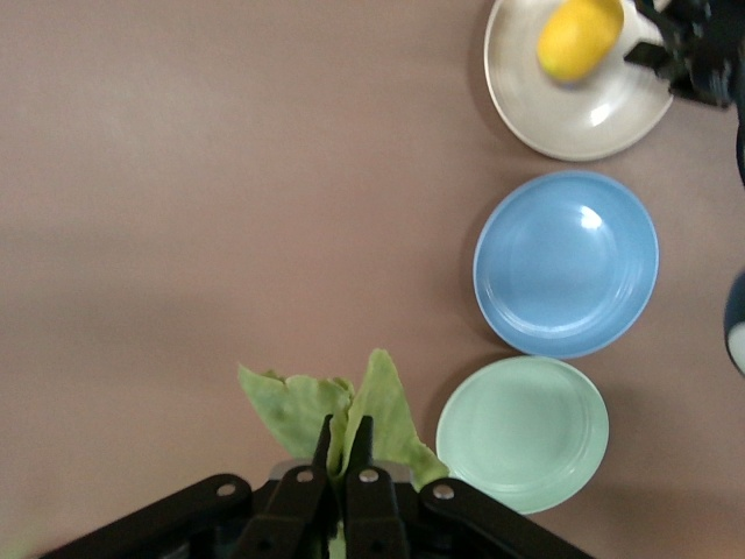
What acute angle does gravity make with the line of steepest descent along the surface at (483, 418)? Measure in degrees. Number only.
88

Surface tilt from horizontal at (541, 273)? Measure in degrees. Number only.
1

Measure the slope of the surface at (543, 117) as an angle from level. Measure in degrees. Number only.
10

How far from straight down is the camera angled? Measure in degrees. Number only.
11

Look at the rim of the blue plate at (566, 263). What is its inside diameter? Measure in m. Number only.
0.18

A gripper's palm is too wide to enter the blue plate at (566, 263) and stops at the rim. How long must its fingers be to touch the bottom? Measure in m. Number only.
0.02

